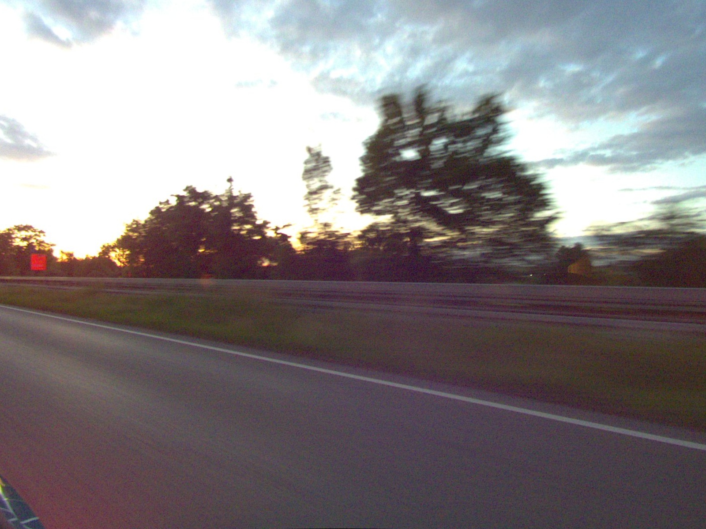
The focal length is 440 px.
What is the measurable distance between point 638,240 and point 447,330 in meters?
14.8

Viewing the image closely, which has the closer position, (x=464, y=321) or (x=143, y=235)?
(x=464, y=321)

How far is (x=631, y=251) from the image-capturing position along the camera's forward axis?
17710 millimetres

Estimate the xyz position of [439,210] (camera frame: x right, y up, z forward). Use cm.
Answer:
(446, 269, 2284)

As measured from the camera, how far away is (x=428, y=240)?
22.5 m

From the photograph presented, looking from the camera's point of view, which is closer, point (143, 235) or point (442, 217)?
point (442, 217)

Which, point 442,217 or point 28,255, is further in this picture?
point 28,255

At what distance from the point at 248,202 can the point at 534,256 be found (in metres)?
23.7

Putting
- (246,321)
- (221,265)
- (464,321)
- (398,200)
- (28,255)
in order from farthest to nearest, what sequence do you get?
1. (28,255)
2. (221,265)
3. (398,200)
4. (246,321)
5. (464,321)

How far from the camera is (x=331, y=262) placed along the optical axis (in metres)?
27.6

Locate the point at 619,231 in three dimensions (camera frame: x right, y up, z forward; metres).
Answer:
(11.25, 1.37, 18.86)

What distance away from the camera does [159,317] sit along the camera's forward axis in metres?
11.5

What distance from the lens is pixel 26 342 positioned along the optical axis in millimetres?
9052

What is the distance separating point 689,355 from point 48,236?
3698 inches

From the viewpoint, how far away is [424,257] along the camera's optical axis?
23.3 meters

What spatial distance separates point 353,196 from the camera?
87.4 feet

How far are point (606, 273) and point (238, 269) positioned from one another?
24682 mm

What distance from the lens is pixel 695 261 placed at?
16.5 metres

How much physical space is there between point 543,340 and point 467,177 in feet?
46.7

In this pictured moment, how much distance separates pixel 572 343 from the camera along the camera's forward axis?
609 centimetres

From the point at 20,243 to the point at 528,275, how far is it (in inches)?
3320

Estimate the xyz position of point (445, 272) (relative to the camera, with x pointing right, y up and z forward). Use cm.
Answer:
(484, -41, 2307)

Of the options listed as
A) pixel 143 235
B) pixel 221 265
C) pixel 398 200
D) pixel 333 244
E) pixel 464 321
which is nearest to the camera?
pixel 464 321
